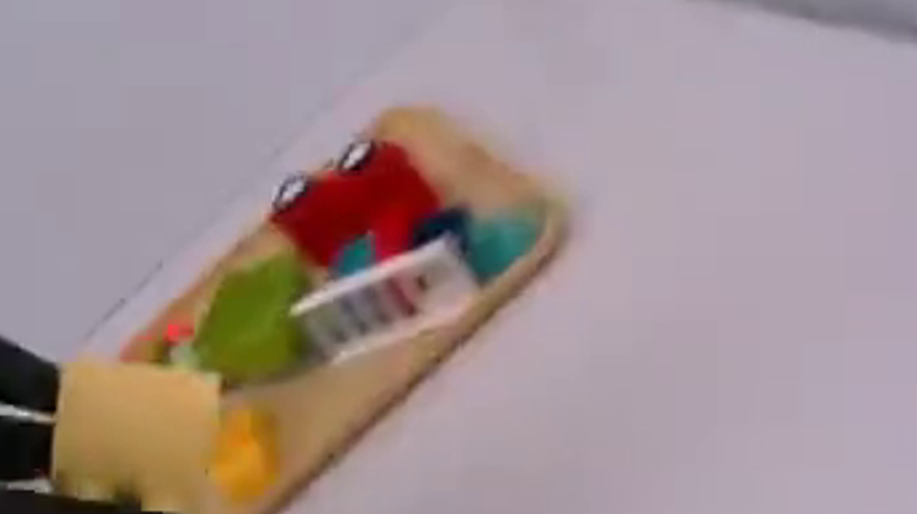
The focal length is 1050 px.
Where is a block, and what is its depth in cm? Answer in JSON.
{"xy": [243, 342], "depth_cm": 57.7}
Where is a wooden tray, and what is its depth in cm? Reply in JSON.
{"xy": [321, 408], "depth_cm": 56.5}
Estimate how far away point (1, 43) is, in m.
0.725
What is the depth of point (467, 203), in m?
0.609
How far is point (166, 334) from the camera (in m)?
0.714
